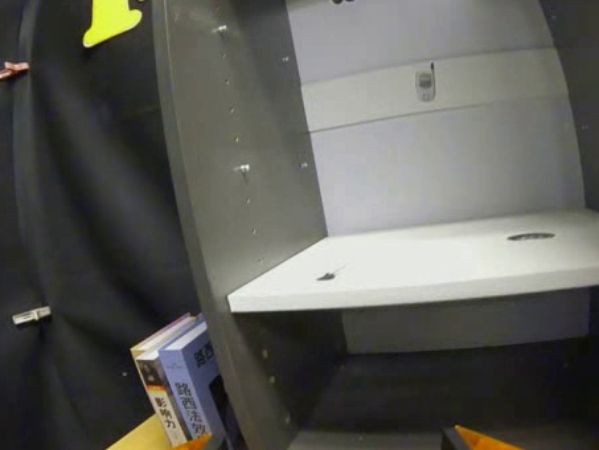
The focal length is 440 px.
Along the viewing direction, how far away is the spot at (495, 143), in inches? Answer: 18.1
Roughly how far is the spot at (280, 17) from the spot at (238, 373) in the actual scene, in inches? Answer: 19.2
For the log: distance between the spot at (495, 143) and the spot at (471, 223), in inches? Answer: 4.5
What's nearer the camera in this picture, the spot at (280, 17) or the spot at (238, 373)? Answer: spot at (238, 373)
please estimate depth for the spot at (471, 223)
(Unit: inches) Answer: 18.1
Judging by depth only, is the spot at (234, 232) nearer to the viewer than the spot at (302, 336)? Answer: Yep.
